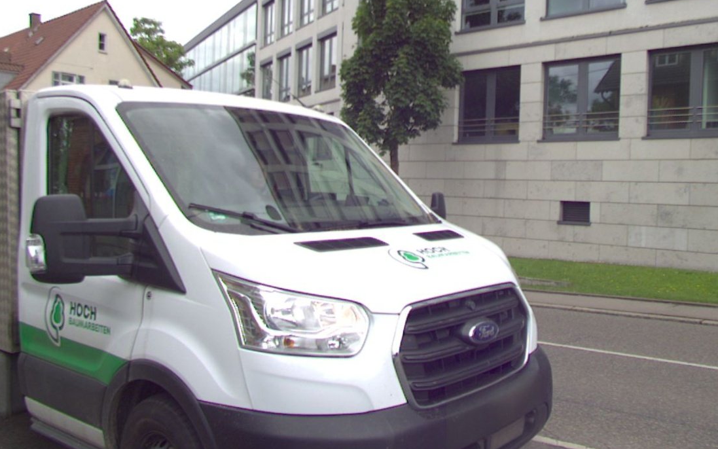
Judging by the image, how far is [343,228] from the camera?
169 inches

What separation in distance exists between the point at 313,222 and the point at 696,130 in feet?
50.6

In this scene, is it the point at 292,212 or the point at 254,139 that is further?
the point at 254,139

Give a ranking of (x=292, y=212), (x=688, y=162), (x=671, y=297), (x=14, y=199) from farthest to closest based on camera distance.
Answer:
(x=688, y=162) → (x=671, y=297) → (x=292, y=212) → (x=14, y=199)

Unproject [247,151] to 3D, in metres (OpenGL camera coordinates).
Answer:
(-0.85, 0.55, -4.97)

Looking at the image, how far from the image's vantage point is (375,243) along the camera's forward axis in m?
4.13

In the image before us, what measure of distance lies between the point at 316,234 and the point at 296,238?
0.23 metres

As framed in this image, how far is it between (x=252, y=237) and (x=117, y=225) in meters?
0.70

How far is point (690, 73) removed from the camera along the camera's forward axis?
57.3ft

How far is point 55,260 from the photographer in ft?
14.2

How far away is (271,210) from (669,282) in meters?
10.5

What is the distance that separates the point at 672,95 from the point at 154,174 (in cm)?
1931

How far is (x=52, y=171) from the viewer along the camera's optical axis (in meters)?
3.64

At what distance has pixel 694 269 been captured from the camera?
1417 centimetres

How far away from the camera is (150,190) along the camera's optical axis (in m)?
5.27

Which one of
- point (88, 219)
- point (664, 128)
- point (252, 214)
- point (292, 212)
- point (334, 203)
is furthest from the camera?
point (664, 128)

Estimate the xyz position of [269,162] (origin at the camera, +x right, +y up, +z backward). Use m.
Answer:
(-0.65, 0.44, -4.77)

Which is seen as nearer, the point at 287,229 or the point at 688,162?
the point at 287,229

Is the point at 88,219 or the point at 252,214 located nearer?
the point at 88,219

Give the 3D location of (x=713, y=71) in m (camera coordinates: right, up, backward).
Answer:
(8.32, 3.50, -14.88)

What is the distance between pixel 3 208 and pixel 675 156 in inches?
557

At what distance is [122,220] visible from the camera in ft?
11.5

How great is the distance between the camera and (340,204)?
194 inches
